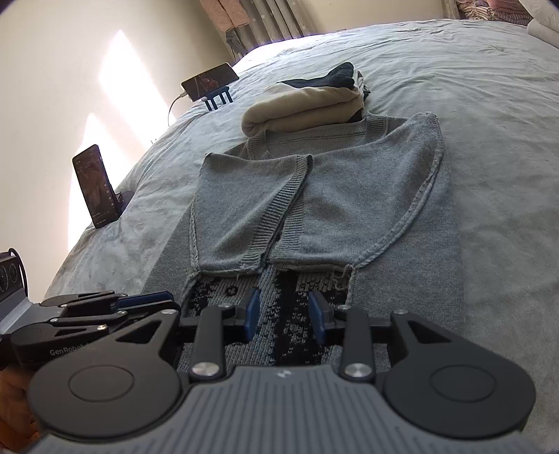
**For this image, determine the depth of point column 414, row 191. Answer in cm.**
The distance between the lens and point column 414, row 191 is 20.0 centimetres.

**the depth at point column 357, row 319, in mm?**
Point column 357, row 319 is at a depth of 84 millimetres.

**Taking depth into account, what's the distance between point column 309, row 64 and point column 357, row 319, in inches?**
Point column 309, row 64 and point column 357, row 319 sit about 31.5 inches from each other.

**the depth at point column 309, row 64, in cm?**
In camera coordinates, point column 309, row 64 has a depth of 67.0 centimetres.

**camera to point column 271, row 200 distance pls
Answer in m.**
The depth of point column 271, row 200 is 0.254 metres.

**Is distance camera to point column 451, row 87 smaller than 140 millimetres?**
No.

